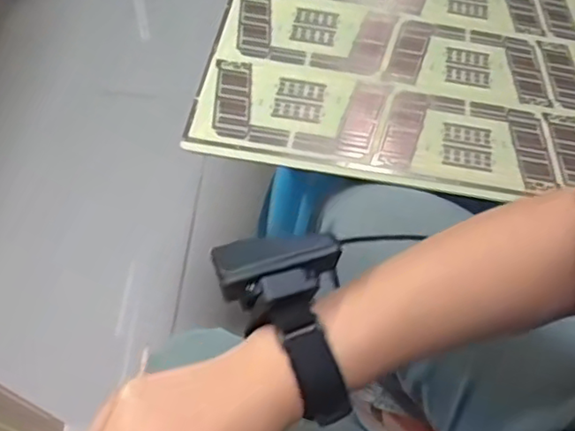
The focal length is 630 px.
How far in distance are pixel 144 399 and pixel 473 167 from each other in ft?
1.183

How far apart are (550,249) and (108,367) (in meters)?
1.749

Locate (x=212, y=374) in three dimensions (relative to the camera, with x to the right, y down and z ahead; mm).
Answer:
(-40, 85, 343)

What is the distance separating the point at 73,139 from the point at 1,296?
18.75 inches

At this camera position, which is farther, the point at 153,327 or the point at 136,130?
the point at 153,327

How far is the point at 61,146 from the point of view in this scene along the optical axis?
170.6 centimetres

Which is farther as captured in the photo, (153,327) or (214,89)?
(153,327)

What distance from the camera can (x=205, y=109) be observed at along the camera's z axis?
57.6 centimetres

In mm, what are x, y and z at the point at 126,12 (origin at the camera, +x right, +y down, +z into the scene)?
(-379, -482, 1506)

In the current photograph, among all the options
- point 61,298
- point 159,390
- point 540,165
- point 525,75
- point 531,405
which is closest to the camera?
point 159,390

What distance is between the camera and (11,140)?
1662mm

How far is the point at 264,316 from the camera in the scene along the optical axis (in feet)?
1.150

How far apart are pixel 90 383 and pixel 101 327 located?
0.166m

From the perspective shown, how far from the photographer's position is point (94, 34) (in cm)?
153.6

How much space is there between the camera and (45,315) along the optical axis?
1838 mm

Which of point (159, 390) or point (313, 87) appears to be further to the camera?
point (313, 87)

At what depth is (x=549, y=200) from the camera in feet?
1.196

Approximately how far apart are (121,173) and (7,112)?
0.324m

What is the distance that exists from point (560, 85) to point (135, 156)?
1343 mm

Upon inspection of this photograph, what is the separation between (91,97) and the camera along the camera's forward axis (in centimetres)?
165.0

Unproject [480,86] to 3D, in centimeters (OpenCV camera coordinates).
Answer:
(19.3, -13.0, 61.4)

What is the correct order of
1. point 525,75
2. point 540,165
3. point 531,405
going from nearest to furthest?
point 531,405 → point 540,165 → point 525,75

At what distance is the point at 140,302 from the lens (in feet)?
6.284
